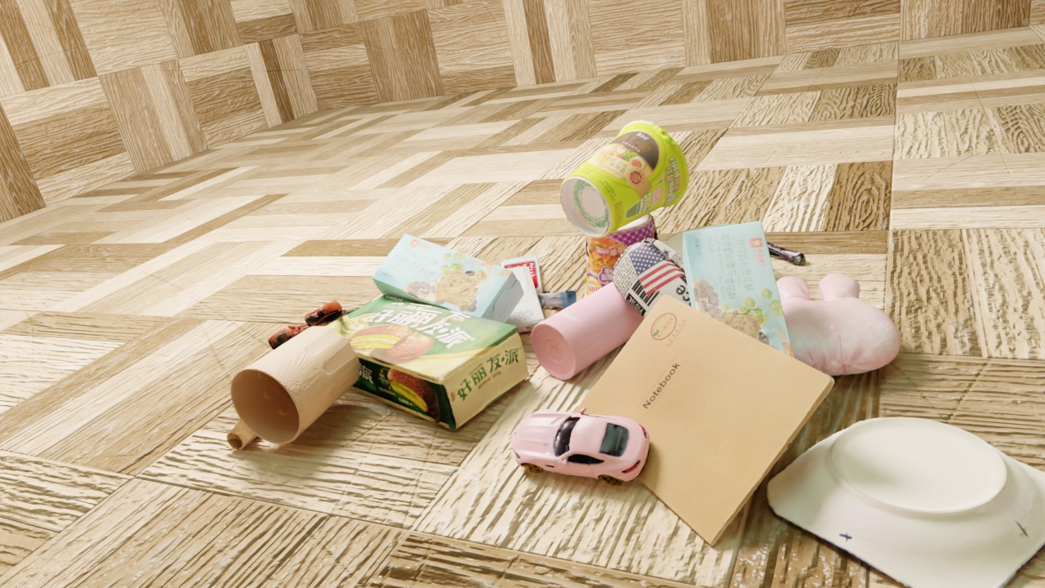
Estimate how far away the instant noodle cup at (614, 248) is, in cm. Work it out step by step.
Opposite edges: (651, 215), (588, 293)
Physical size ~ 12.5 cm
Size in the image = sqrt((651 - 588)**2 + (293 - 215)**2) = 100 px
Focal length ~ 750 px
Depth = focal length * physical size / size in the image = 750 * 12.5 / 100 = 93.8 cm
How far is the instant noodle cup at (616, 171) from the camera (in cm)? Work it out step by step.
Opposite edges: (577, 229), (676, 142)
Physical size ~ 15.3 cm
Size in the image = sqrt((676 - 577)**2 + (229 - 142)**2) = 132 px
Depth = focal length * physical size / size in the image = 750 * 15.3 / 132 = 86.9 cm
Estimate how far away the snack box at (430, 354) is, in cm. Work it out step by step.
Opposite edges: (333, 324), (527, 371)
Physical size ~ 21.9 cm
Size in the image = sqrt((527 - 333)**2 + (371 - 324)**2) = 200 px
Depth = focal length * physical size / size in the image = 750 * 21.9 / 200 = 82.1 cm
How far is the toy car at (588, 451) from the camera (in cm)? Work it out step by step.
Opposite edges: (512, 435), (647, 454)
Physical size ~ 11.4 cm
Size in the image = sqrt((647 - 512)**2 + (454 - 435)**2) = 136 px
Depth = focal length * physical size / size in the image = 750 * 11.4 / 136 = 62.9 cm
